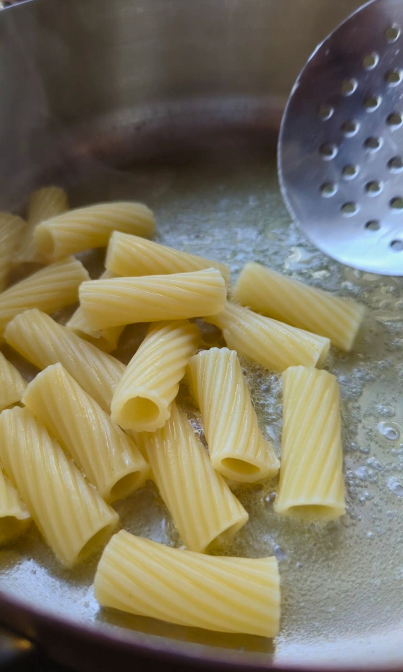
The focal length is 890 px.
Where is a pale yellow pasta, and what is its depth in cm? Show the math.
Pixel: (189, 586)
Edge pixels: (98, 568), (279, 604)
Size in pixels = √((279 - 98)² + (604 - 568)²) = 185 px
Actual size ≈ 4.6 cm
Distance from the camera = focal length × actual size / size in pixels = 890 × 4.6 / 185 = 22.1 cm
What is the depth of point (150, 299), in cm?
27.5
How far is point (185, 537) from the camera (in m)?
0.239
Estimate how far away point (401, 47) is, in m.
0.289
